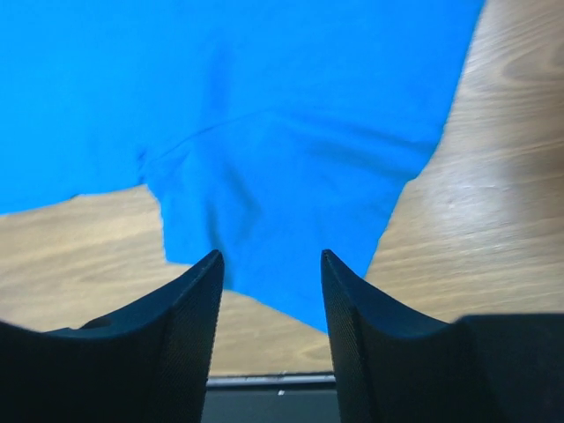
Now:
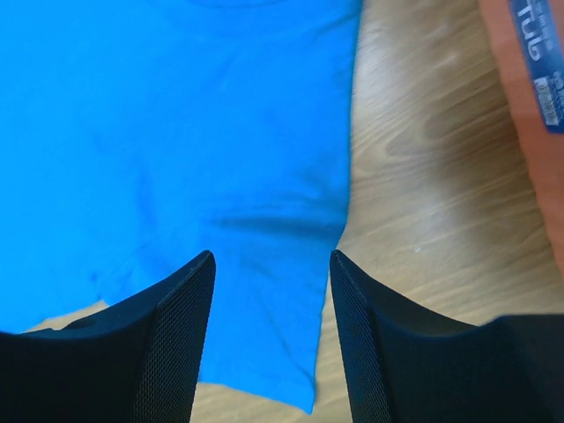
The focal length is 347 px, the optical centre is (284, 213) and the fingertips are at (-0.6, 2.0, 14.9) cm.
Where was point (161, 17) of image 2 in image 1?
out of view
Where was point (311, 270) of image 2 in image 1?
[383, 191]
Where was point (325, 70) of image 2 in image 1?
out of view
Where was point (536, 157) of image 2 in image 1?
out of view
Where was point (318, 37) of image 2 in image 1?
out of view
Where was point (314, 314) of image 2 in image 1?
[371, 238]
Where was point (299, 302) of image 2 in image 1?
[359, 222]
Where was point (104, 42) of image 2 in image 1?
out of view
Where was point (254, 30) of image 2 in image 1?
out of view
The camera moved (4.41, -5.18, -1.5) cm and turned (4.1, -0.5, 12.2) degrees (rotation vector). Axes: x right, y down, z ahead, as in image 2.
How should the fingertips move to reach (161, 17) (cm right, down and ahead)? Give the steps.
Same point in image 1: out of view, so can't triangulate
Estimated depth ~ 21.9 cm
Right of the camera ~ -7.9 cm
Down from the camera ~ -12.5 cm
Offset = (right, down, depth) - fingertips = (-7.9, -12.5, 21.9) - (-0.6, 2.0, 14.9) = (-7.3, -14.5, 7.0) cm
Would closing now pinch that exact spot? no
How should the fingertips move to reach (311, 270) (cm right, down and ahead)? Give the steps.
Same point in image 1: (383, 191)
Lens distortion: small
Corrected for the turn = (383, 191) rotated by (-4.1, 0.5, -12.2) degrees = (382, 195)
Disparity in y = 195 - 270 = -75 px
Pixels from centre = 195 - 213 = -18 px
Depth = (focal length * move down - pixels from centre * move ahead) / disparity = (347 * (-5.18) - (-18) * (-1.5)) / (-75) = (-1797.46 - 27) / (-75) = -1824.46 / (-75) = 24.3 cm
Right of the camera = (x - centre x) * depth / focal length = (311 - 284) * 24.3 / 347 = 1.9 cm
Down from the camera = (y - centre y) * depth / focal length = (270 - 213) * 24.3 / 347 = 4.0 cm
Offset = (right, down, depth) - fingertips = (1.9, 4.0, 24.3) - (-0.6, 2.0, 14.9) = (2.5, 2.0, 9.4) cm
Would closing now pinch that exact spot? no
